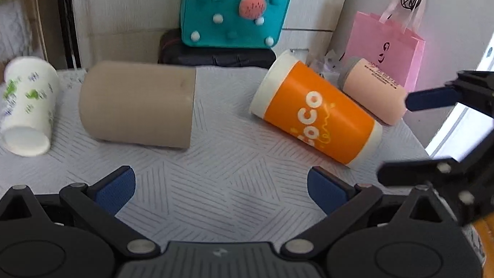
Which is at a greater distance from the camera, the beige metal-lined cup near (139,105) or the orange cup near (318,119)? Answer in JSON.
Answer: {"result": "orange cup"}
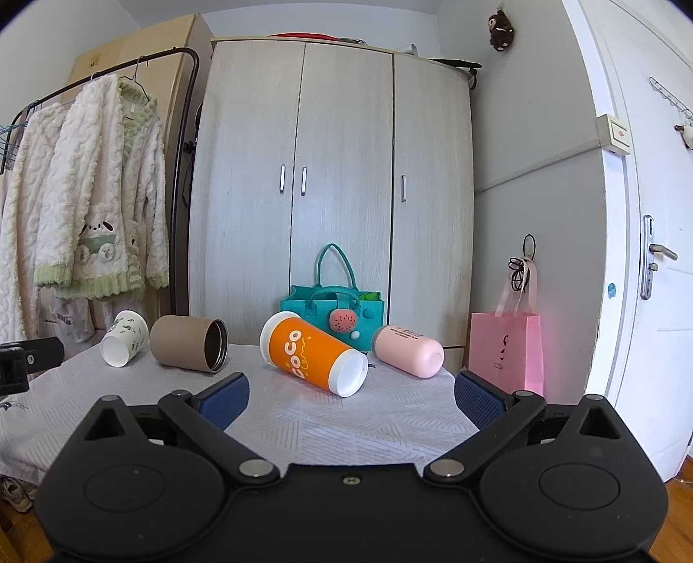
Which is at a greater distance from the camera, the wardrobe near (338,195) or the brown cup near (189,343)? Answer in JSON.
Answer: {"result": "wardrobe"}
